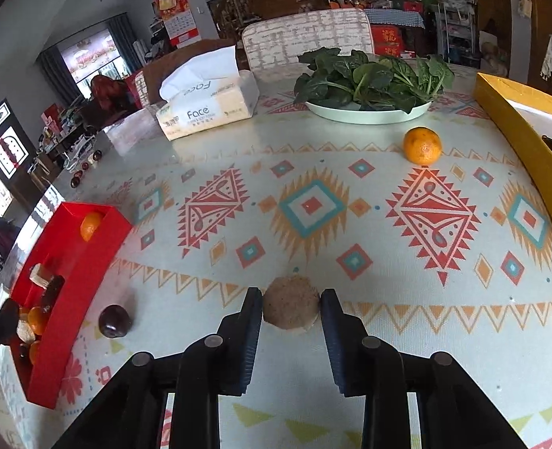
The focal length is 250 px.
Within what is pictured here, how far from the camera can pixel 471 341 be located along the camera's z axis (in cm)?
8.9

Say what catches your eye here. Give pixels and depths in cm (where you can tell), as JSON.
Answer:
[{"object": "gold box", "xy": [547, 180]}, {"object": "orange", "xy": [422, 145], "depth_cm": 15.9}, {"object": "pale beige fruit", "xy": [291, 306], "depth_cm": 11.5}, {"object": "tray", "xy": [74, 275]}, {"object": "plum", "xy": [114, 321], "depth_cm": 13.9}, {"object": "tissue box", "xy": [209, 100], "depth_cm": 28.8}]

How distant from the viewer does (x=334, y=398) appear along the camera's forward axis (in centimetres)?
9.7

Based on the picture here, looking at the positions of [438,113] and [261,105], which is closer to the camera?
[438,113]

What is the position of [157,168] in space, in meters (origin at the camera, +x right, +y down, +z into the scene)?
(-0.165, -0.079, 0.304)

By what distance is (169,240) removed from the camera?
20.3cm

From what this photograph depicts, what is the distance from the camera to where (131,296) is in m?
0.173

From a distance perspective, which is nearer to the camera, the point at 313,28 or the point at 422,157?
the point at 422,157

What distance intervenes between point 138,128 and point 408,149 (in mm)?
588

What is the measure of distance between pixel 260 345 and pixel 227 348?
54 mm

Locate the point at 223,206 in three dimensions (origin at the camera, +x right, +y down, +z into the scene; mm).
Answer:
(-46, -16, 210)

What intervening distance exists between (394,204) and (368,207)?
21mm

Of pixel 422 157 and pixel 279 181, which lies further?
pixel 279 181

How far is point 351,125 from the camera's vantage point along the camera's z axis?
0.793 feet

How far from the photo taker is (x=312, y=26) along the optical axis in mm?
567

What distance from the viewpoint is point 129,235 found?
0.226 m

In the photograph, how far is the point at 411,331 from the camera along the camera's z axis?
0.106 meters

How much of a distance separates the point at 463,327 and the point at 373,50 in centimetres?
79.9
